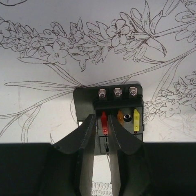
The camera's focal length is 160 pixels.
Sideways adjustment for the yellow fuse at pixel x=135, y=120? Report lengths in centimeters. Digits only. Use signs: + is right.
+3.8
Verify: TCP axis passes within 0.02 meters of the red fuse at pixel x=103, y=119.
yes
